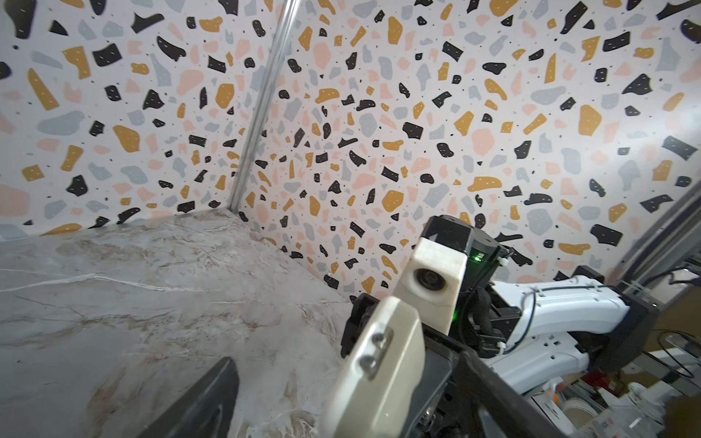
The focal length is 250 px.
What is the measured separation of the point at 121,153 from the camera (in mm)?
526

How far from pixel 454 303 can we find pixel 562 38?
0.724m

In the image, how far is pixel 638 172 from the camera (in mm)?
542

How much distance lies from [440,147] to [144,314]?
73.6cm

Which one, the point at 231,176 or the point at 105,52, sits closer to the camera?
the point at 105,52

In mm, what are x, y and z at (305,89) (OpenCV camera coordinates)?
(-124, -395, 739)

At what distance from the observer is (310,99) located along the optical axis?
2.432 ft

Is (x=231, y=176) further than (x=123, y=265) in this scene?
Yes

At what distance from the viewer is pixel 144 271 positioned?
50.1 centimetres

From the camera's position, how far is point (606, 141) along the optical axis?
0.552 metres

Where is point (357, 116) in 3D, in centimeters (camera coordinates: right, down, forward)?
(3.2, -30.8, 71.2)

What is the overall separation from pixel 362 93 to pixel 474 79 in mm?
288

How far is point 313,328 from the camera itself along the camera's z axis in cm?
58.6

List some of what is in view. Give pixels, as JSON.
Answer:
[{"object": "remote control", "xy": [379, 360]}]

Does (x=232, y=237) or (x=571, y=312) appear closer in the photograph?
(x=571, y=312)

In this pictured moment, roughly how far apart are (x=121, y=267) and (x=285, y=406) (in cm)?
40.7

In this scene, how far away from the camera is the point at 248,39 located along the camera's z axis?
2.091 feet

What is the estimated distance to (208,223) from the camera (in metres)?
0.725
